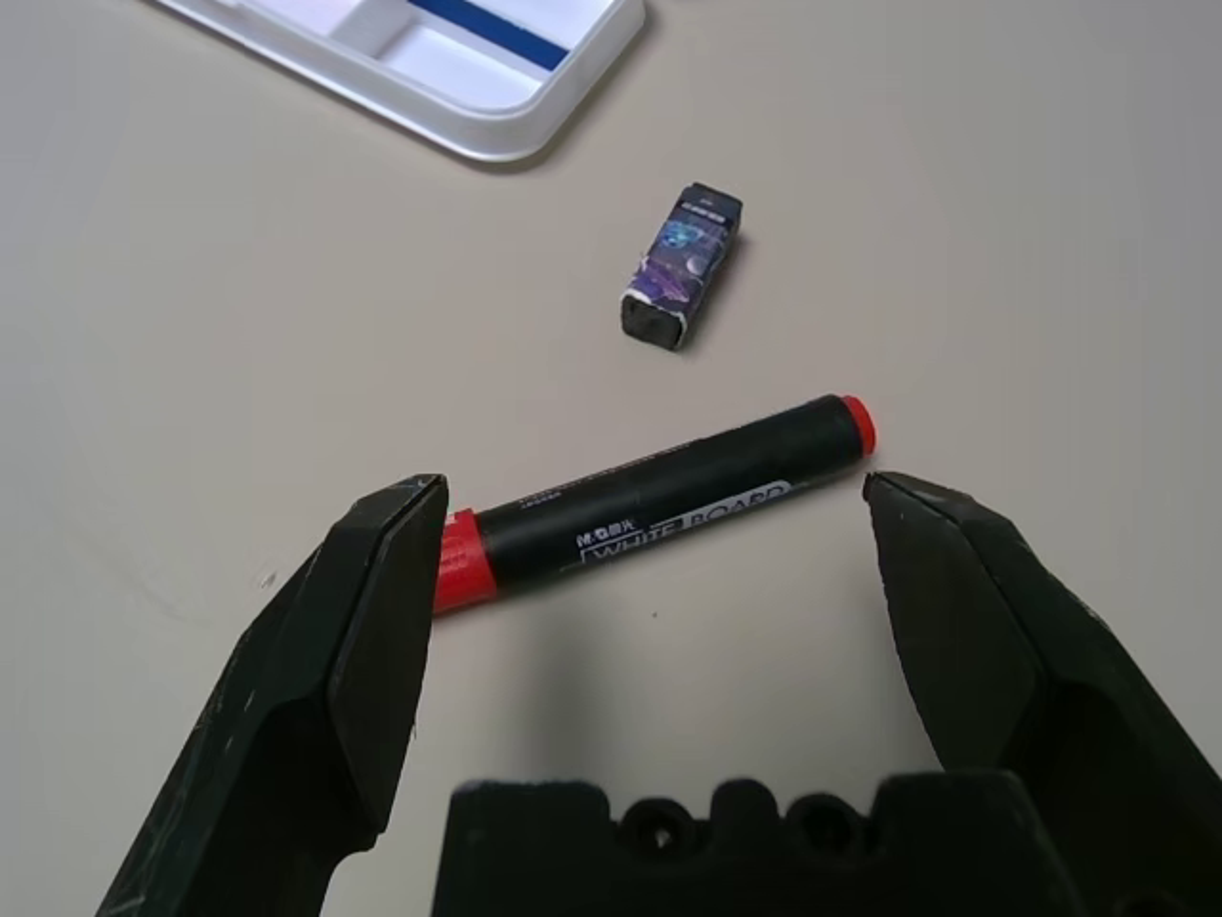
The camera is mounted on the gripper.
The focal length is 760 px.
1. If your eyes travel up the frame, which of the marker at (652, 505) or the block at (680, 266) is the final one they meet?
the block
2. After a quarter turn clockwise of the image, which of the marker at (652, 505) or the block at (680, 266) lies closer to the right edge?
the block
